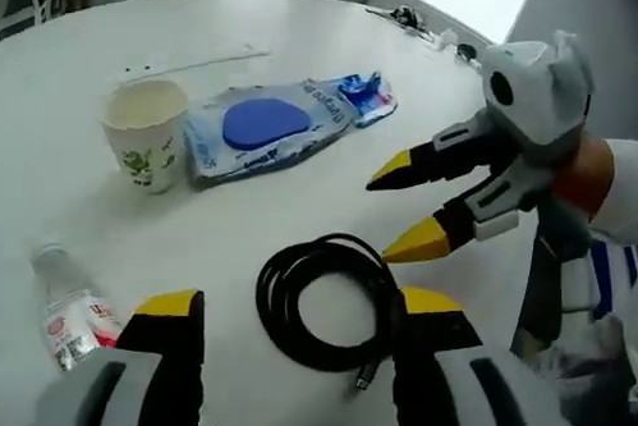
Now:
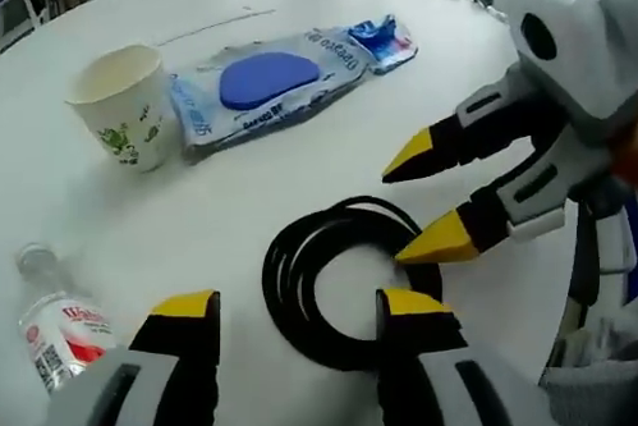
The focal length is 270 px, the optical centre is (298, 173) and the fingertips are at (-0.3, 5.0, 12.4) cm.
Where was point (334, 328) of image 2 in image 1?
[315, 336]
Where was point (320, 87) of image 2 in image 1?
[310, 137]
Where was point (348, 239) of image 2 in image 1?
[326, 267]
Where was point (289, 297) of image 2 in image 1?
[277, 309]
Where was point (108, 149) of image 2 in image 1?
[124, 167]
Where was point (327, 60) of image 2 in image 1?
[318, 112]
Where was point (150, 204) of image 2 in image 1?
[157, 223]
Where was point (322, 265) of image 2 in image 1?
[305, 285]
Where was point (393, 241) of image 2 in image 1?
[361, 271]
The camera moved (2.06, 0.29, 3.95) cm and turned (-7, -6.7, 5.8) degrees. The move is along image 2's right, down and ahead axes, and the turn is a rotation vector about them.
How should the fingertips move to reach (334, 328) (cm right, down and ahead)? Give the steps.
In image 1: (315, 336)
Lens distortion: too large to triangulate
Depth ≈ 13.2 cm
Right of the camera ≈ 2.0 cm
Down from the camera ≈ 8.6 cm
Offset = (right, down, depth) − fingertips = (2.0, 8.6, 13.2) − (-0.3, 5.0, 12.4) = (2.3, 3.6, 0.8) cm
Between the fingers? no
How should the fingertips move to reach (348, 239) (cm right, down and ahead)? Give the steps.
In image 1: (326, 267)
Lens distortion: small
Without the rotation = (326, 267) rotated by (7, 6.7, -5.8) degrees = (365, 228)
Parallax in x = 365 − 348 = 17 px
Pixels from centre = 365 − 298 = 67 px
Depth = (focal length × move right − pixels from centre × move ahead) ÷ parallax = (270 × 2.06 − 67 × 3.95) ÷ 17 = (556.2 − 264.65) ÷ 17 = 291.55 ÷ 17 = 17.2 cm
Right of the camera ≈ 3.3 cm
Down from the camera ≈ 4.3 cm
Offset = (right, down, depth) − fingertips = (3.3, 4.3, 17.2) − (-0.3, 5.0, 12.4) = (3.6, -0.7, 4.8) cm
Between the fingers? no
